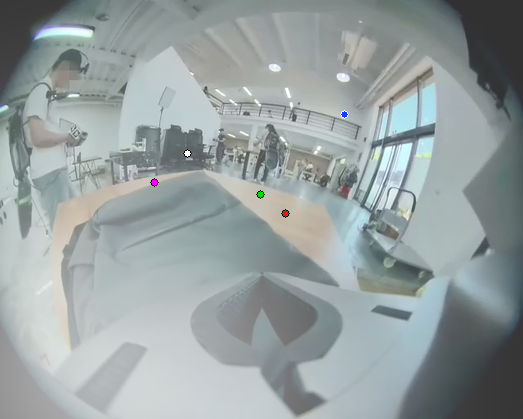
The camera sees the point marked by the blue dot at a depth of 4.15 m.
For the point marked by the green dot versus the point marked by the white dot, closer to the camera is the point marked by the green dot.
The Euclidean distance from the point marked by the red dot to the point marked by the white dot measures 3.44 m.
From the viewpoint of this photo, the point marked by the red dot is 0.53 m away.
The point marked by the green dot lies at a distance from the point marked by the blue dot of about 6.74 m.
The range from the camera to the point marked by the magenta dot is 0.53 m.
